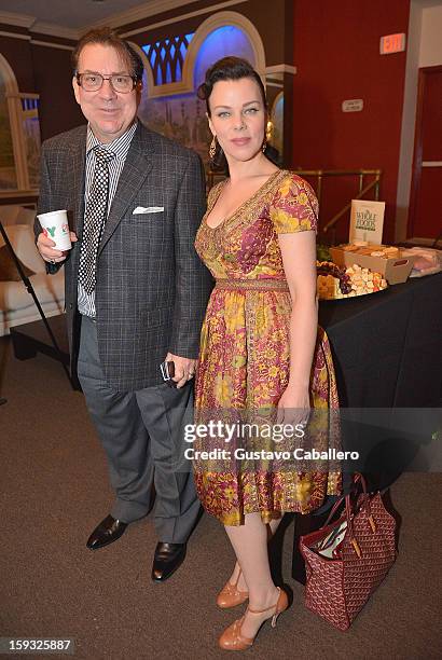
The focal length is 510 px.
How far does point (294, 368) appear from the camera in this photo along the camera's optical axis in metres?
1.27

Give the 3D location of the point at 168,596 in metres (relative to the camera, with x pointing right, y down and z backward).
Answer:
(-0.18, 0.91, -1.73)

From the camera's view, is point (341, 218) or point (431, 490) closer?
point (431, 490)

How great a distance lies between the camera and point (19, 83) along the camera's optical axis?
7281mm

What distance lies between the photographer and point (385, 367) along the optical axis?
213cm

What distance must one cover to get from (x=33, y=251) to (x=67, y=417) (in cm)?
235

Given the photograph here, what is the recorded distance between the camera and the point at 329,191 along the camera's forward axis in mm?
5844

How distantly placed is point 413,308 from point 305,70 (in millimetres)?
4353

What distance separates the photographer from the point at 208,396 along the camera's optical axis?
1402 mm

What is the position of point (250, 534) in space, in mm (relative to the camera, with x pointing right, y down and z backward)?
(84, 580, -1435)

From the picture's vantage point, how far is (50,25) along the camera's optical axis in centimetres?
753

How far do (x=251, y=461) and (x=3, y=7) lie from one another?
7.63 metres

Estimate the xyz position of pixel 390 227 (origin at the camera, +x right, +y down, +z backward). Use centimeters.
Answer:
(184, -112, -549)

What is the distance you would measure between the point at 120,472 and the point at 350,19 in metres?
5.14

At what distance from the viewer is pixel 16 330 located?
3.89 metres

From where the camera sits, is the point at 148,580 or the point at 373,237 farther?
the point at 373,237

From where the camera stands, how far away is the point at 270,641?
1555 millimetres

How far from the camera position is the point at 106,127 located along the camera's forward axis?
4.71 feet

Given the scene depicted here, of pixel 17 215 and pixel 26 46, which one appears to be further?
pixel 26 46

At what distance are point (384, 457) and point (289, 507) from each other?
3.26ft

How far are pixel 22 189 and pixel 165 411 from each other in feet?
22.9

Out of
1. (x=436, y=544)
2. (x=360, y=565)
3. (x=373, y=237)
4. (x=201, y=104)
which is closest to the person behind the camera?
(x=360, y=565)

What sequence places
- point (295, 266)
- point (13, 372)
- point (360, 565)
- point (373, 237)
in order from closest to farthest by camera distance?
point (295, 266)
point (360, 565)
point (373, 237)
point (13, 372)
